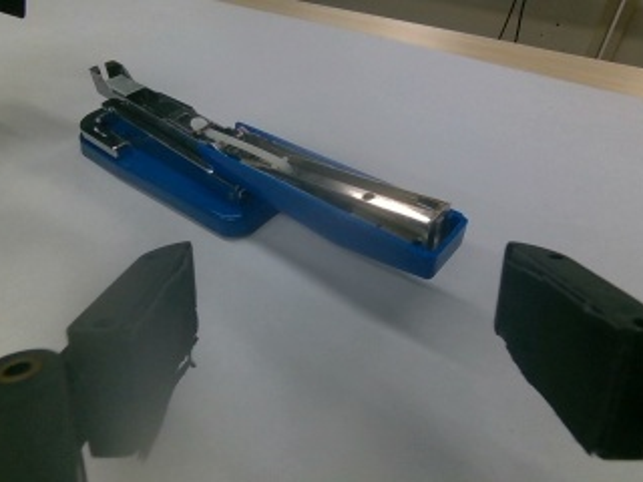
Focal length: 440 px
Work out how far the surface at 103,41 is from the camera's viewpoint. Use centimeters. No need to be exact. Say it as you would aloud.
Thirty-seven centimetres
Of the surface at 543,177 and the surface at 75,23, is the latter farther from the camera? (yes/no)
Yes
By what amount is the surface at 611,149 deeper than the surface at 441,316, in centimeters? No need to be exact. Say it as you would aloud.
Seven centimetres
